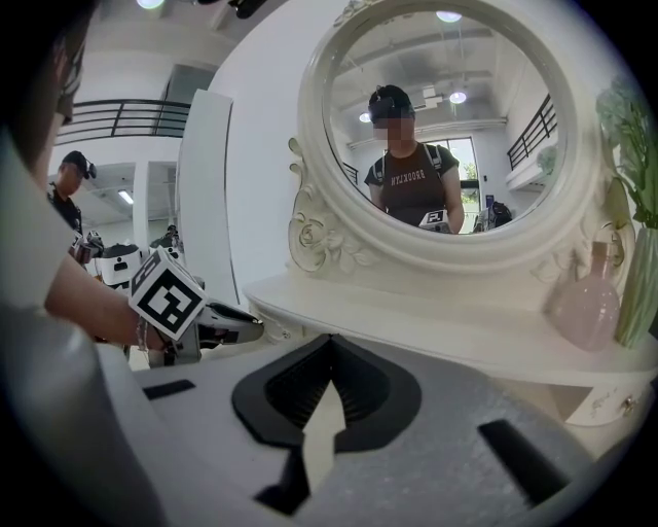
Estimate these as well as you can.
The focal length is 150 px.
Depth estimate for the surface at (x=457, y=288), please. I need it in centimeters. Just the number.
18.1
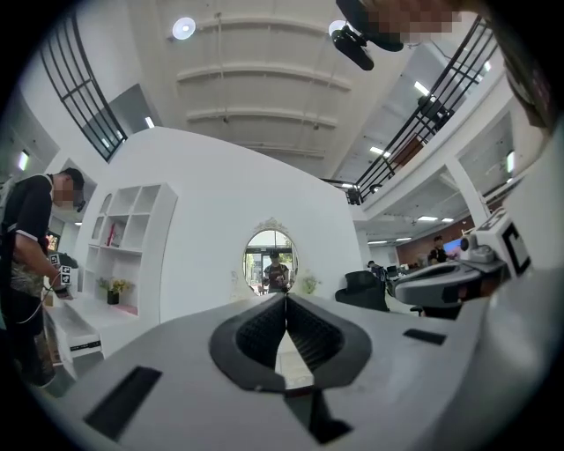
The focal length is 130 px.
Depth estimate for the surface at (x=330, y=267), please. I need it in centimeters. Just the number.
109.2
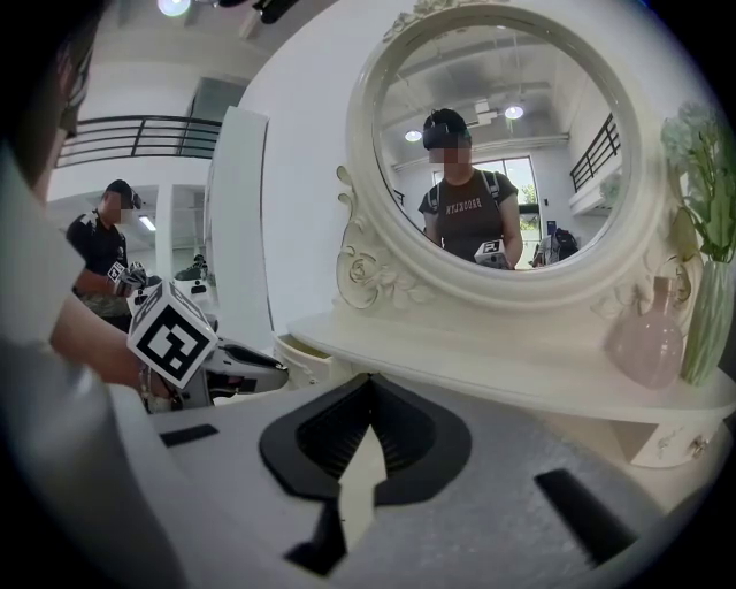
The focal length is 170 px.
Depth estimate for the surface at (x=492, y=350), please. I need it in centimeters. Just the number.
19.7
